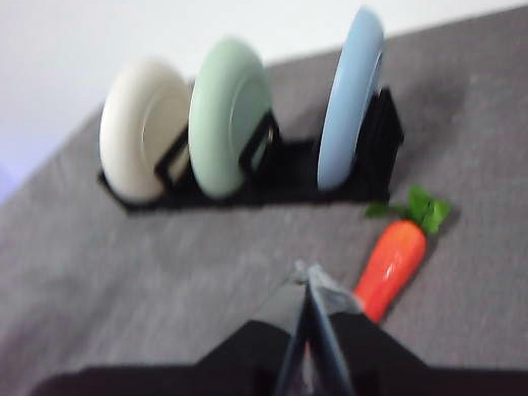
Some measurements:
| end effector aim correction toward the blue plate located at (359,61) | Right by 4.6 cm and up by 3.2 cm. |
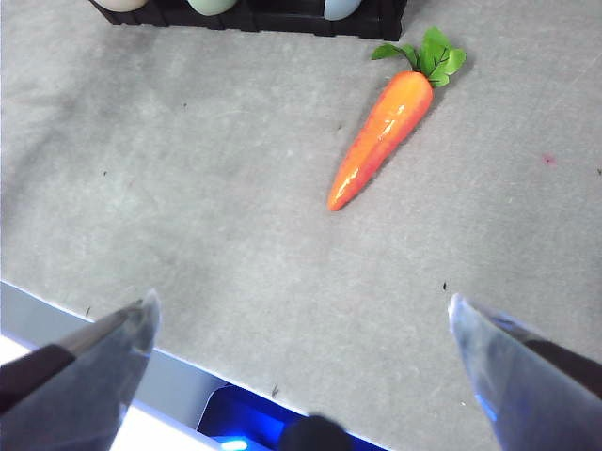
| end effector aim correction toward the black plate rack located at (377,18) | Right by 6.8 cm and up by 10.9 cm. |
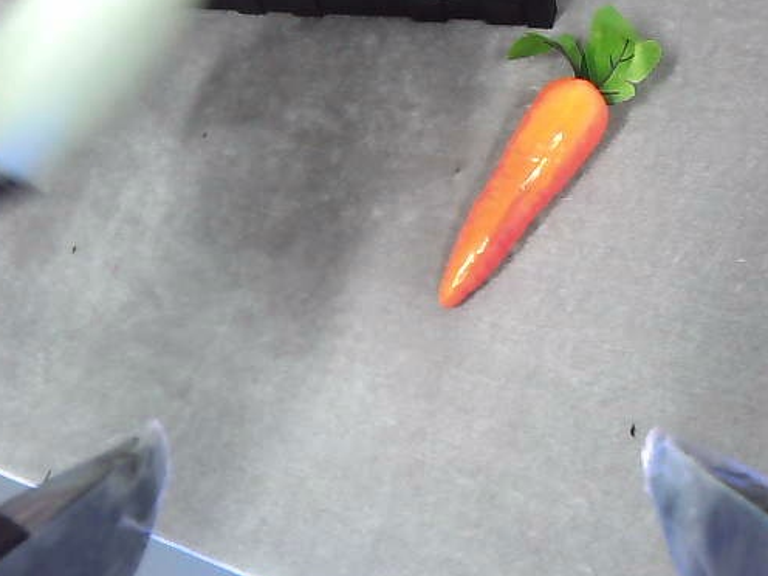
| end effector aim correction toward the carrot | Right by 8.0 cm and up by 3.2 cm. |
